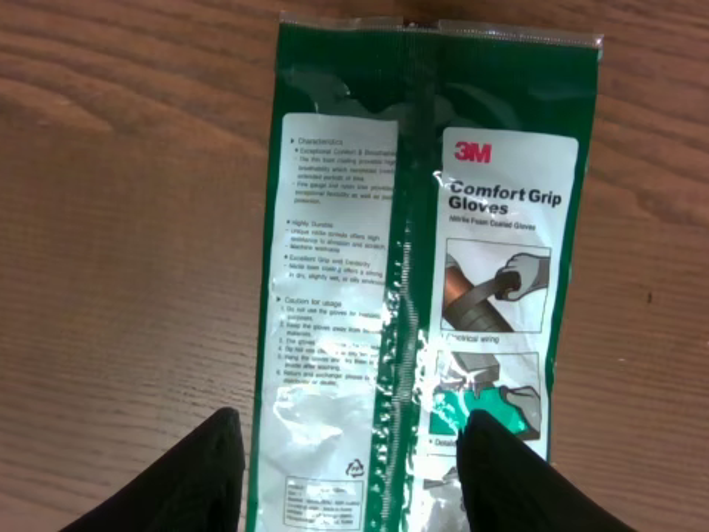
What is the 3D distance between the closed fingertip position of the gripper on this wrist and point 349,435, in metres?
0.121

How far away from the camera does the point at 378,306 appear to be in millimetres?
204

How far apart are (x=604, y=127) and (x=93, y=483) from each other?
0.943ft

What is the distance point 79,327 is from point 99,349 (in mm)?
14

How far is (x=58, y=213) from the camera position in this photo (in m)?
0.212

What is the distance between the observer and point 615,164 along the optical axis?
21.9 centimetres

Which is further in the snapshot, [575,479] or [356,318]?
[575,479]

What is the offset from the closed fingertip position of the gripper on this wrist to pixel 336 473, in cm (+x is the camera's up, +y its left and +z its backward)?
(-5.7, 0.6, -11.5)

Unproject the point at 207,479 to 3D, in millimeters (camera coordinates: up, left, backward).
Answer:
(-33, 23, -74)

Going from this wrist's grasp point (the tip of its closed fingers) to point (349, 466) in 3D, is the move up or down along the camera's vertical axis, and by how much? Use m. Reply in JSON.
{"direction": "down", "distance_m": 0.054}

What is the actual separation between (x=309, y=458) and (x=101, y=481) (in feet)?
0.328

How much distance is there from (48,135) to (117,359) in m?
0.105

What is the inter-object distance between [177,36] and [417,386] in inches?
7.33

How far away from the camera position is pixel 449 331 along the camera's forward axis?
0.203m

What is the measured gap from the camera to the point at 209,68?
0.211 metres

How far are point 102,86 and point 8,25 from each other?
0.161ft

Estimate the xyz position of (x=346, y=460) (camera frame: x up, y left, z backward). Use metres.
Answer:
(-0.085, 0.004, -0.210)

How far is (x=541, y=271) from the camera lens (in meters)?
0.212

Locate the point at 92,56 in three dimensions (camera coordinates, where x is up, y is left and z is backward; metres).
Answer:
(0.093, 0.117, -0.210)

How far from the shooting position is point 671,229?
0.728ft

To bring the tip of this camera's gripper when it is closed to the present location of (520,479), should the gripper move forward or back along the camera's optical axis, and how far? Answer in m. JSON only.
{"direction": "back", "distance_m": 0.030}

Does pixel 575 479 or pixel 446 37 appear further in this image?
pixel 575 479

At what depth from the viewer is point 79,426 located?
218mm

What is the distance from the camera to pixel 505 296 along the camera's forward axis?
0.207m
